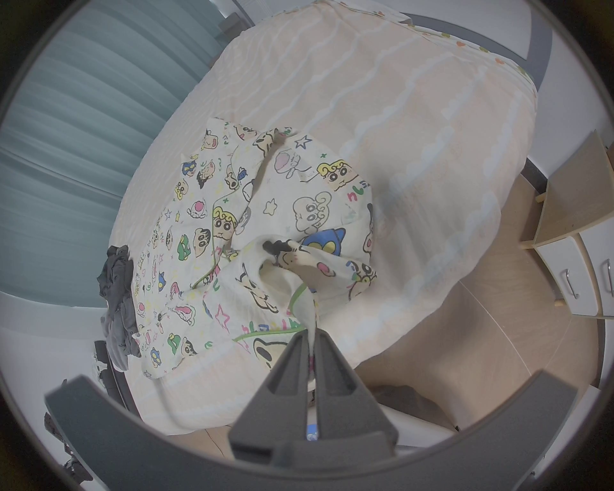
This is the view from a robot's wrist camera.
Question: In three-dimensional space, how far apart are the spot at 434,126 and the spot at 421,265 in mm?
Answer: 159

Question: In terms of distance from the camera, does the spot at 311,205 exceed the spot at 372,301? (yes/no)
Answer: yes

Question: From the camera's viewpoint, is the spot at 286,246 closer in than the spot at 434,126? (yes/no)
Answer: yes

Question: the camera and the spot at 359,340 more than 110 millimetres apart? (yes/no)
Answer: yes

Question: Report the depth value at the spot at 421,265. Give it in mm.
Answer: 130

Question: is the spot at 437,366 further away than 200 millimetres from cam
(yes/no)
Answer: yes

